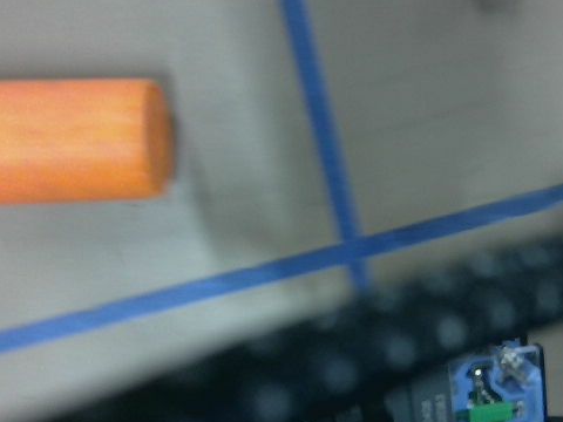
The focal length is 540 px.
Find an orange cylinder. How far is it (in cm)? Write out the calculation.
Position in the image: (62, 141)
Edges: (74, 79), (77, 199)
Span in pixels = sqrt((77 - 74)^2 + (199 - 79)^2) = 120 px
Real span: about 4.2 cm
Distance from the camera = focal length * real span / span in pixels = 540 * 4.2 / 120 = 18.9 cm
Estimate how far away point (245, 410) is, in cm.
13.9
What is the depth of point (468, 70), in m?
0.24
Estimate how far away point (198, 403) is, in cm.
14.0
